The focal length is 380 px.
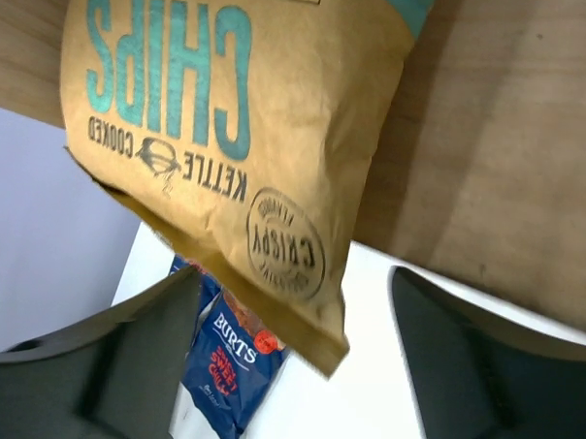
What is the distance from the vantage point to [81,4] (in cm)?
17.9

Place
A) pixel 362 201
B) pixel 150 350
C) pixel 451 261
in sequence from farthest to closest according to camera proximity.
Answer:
1. pixel 362 201
2. pixel 451 261
3. pixel 150 350

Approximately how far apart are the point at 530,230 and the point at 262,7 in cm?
12.2

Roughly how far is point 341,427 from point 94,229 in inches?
20.97

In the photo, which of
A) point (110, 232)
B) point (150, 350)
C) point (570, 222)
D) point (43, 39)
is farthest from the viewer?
point (110, 232)

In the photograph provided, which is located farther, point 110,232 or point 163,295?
point 110,232

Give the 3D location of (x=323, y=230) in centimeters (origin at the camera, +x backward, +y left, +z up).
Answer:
(-13.8, -1.1, -0.4)

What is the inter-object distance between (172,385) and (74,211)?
621 mm

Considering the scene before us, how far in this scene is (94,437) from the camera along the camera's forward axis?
0.247 ft

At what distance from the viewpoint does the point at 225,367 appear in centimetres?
46.6

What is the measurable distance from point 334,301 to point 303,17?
10.2 centimetres

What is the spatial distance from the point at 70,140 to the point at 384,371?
32.7 centimetres

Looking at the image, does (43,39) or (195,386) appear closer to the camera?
(43,39)

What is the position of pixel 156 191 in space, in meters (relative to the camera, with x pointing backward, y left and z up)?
(-0.179, 0.064, 0.013)

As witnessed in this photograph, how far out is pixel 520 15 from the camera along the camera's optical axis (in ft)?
0.481

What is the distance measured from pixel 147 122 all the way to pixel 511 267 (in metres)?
0.158

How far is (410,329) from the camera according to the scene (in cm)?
12.5

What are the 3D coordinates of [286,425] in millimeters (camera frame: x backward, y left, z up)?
(-422, 7, -233)

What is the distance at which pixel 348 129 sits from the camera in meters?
0.131

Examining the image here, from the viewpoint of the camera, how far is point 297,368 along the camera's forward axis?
0.428 metres

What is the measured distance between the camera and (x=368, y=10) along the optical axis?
0.400 ft

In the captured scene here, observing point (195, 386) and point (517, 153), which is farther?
point (195, 386)

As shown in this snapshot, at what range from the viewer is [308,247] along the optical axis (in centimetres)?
14.3
